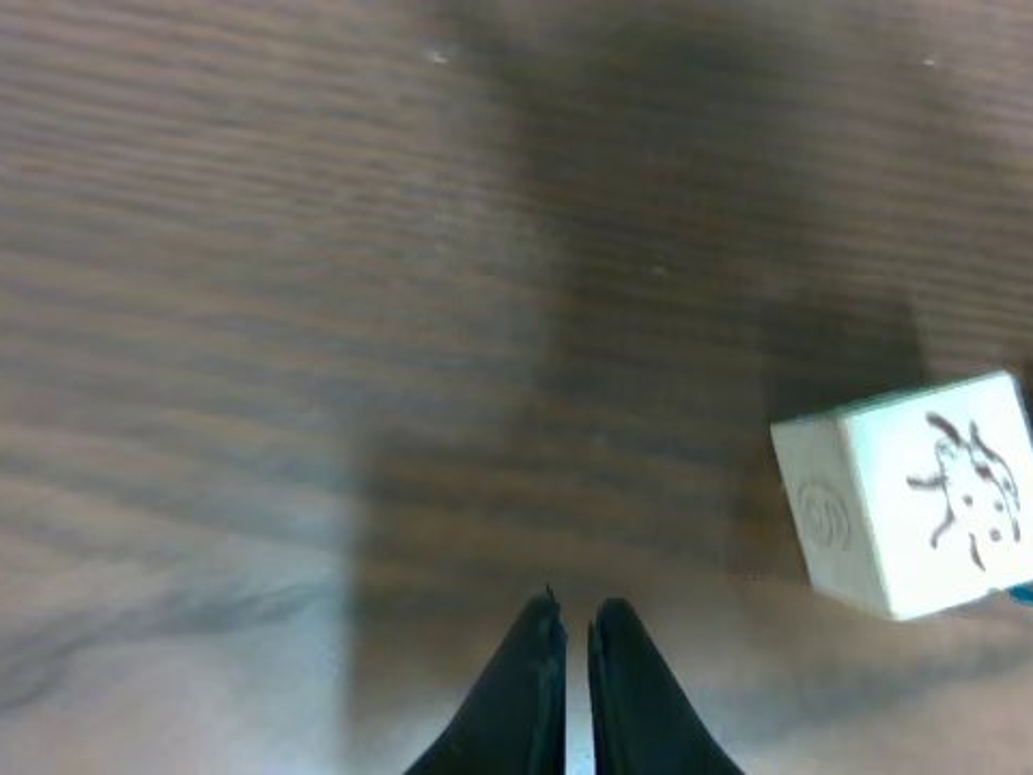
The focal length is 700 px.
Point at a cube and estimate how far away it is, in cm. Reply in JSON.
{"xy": [913, 483], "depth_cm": 10.2}
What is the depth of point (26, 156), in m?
0.122
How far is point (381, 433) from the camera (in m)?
0.124
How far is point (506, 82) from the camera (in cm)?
13.3
